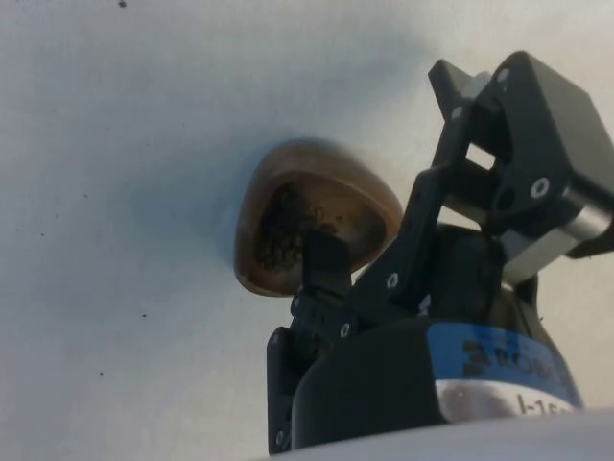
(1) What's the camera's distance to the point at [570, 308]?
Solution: 35.3 cm from the camera.
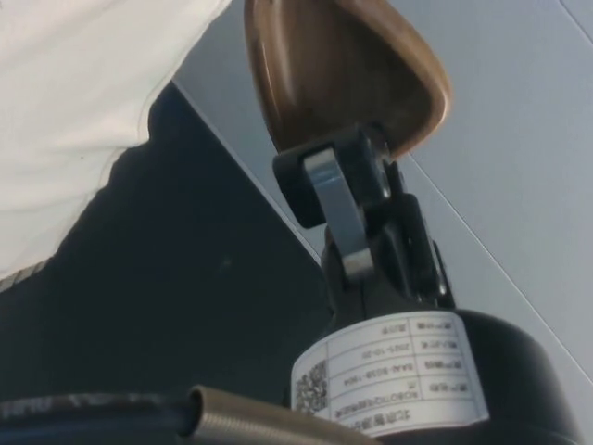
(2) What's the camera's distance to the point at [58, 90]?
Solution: 51.7 cm from the camera.
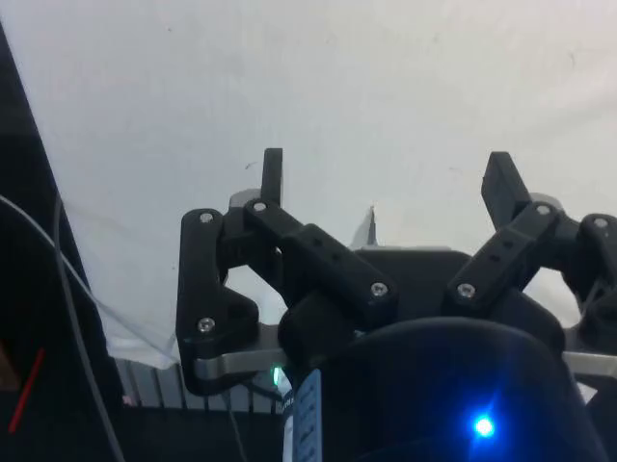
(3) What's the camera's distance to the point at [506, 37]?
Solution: 55.0 cm from the camera.
